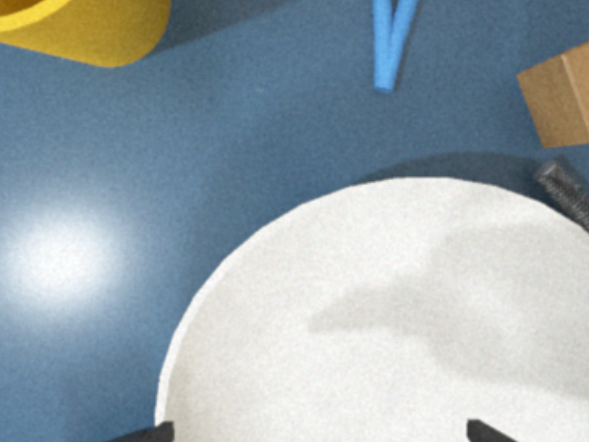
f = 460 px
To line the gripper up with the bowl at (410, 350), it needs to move 4.4 cm to the right.
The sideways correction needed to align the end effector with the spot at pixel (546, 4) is 9.0 cm to the right.
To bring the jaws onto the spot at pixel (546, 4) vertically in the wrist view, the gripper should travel 13.5 cm up.
